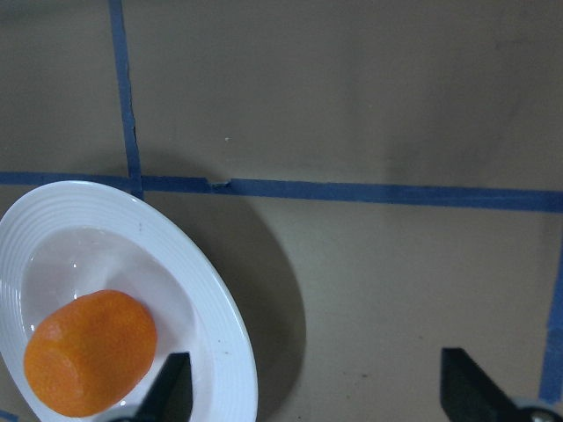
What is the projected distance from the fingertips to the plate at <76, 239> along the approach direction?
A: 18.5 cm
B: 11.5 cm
B
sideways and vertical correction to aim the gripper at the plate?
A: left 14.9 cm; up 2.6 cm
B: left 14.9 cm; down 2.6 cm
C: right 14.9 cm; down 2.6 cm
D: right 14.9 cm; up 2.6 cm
A
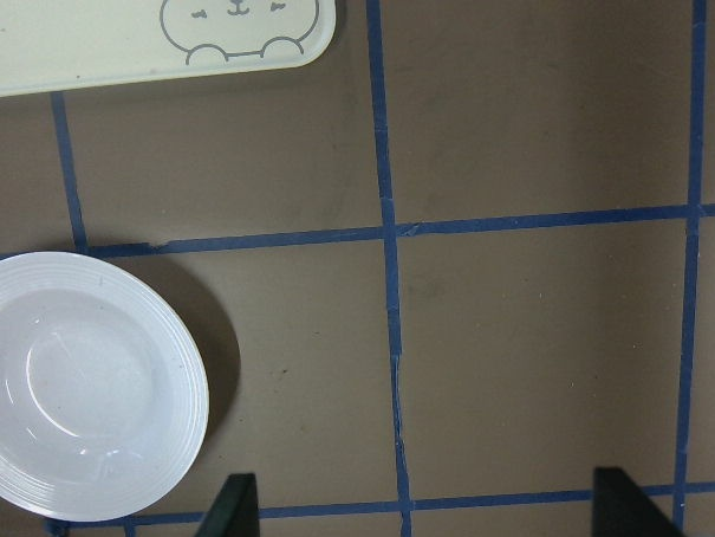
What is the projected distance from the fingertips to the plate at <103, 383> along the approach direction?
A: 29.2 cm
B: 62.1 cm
A
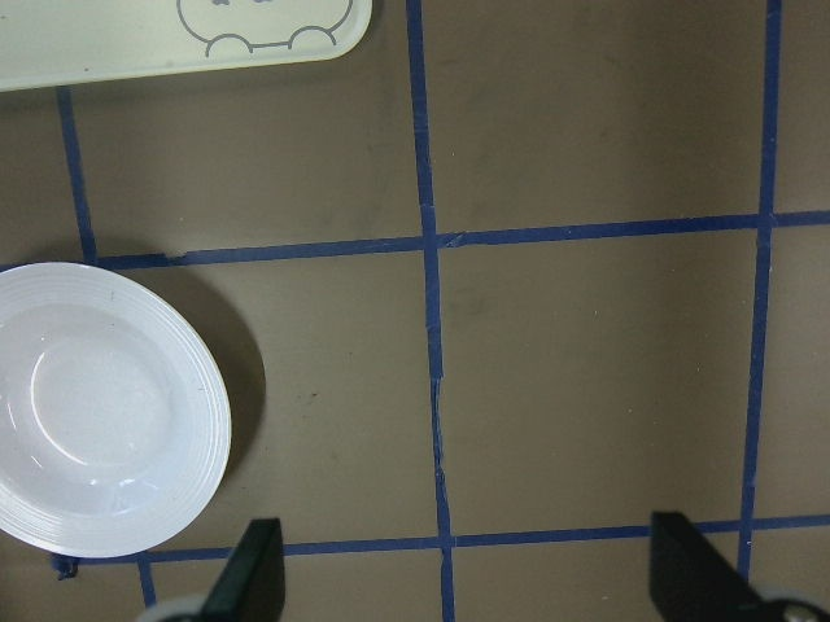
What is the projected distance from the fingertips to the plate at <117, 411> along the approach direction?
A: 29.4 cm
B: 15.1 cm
A
